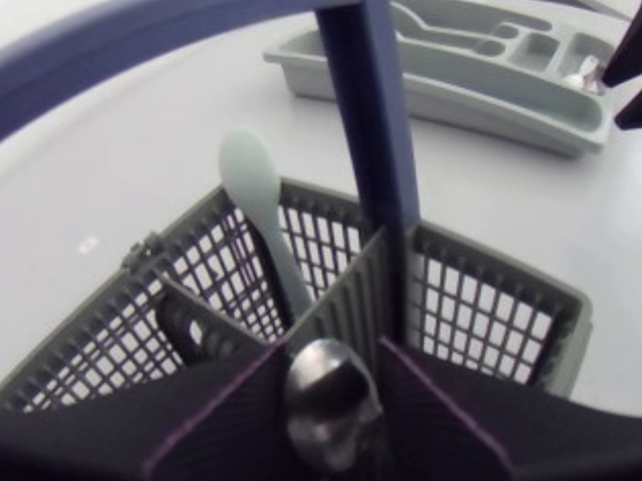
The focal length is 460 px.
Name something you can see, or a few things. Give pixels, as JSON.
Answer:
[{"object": "spoon", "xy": [333, 429]}, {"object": "basket", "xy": [516, 314]}]

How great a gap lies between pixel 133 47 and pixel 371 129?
0.256 ft

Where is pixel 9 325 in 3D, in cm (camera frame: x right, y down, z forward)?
(-25.8, 6.8, 31.4)

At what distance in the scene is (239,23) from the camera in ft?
0.237

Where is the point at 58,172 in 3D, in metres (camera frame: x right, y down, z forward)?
(-0.311, -0.081, 0.480)

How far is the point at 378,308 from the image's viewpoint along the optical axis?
167 mm

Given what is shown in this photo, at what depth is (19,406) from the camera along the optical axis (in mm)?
135

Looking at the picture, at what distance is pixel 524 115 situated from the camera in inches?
13.55

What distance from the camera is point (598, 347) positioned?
0.230 meters

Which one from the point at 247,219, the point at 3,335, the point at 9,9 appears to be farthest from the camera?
the point at 9,9

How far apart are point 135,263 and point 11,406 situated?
2.90 inches

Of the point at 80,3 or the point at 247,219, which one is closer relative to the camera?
the point at 247,219

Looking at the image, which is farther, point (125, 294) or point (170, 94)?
point (170, 94)

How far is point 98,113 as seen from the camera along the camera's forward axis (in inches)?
23.08

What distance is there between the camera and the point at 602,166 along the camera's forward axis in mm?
346

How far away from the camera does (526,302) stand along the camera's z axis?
13.6cm

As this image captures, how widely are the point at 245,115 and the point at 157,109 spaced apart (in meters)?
0.143

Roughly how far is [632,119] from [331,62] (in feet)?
0.748
